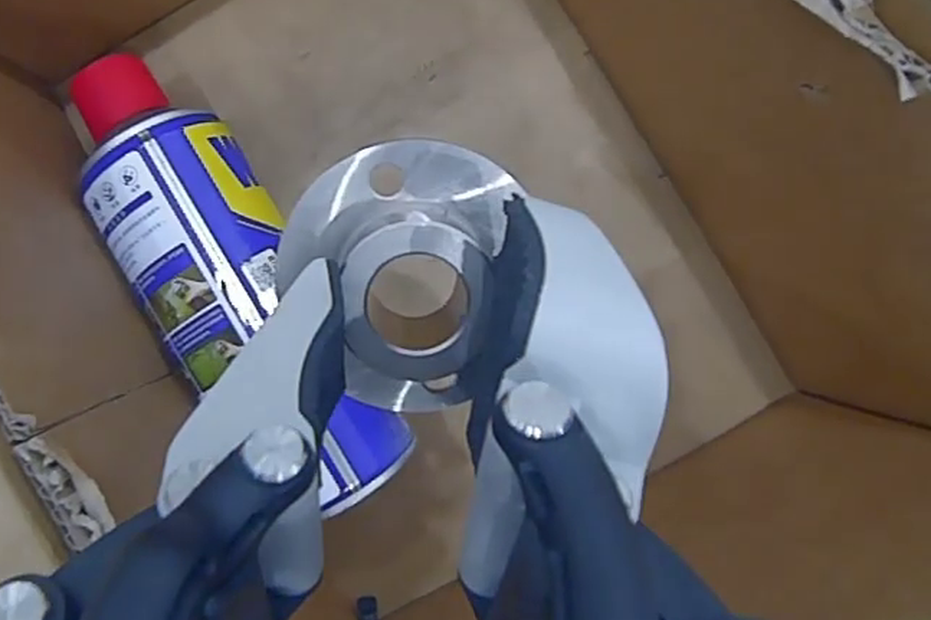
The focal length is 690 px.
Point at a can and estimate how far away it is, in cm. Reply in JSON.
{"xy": [177, 203], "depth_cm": 24.5}
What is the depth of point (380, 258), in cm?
12.4
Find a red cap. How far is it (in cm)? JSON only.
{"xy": [112, 87], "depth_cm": 26.2}
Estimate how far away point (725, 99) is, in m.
0.229
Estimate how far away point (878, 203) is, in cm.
18.6
